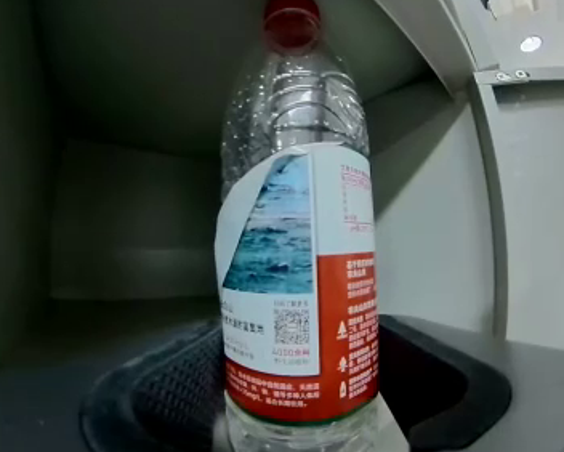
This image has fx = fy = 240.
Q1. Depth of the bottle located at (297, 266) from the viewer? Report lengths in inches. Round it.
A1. Estimated at 3 inches.

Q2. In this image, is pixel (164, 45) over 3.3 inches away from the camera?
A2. Yes

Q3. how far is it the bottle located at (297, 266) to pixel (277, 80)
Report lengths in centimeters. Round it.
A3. Just about 7 centimeters.

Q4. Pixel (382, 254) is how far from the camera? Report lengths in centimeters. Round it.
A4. I'd say 21 centimeters.

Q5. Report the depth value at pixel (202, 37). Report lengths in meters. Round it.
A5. Looks like 0.13 meters.

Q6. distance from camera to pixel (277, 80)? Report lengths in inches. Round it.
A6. Close to 3 inches.

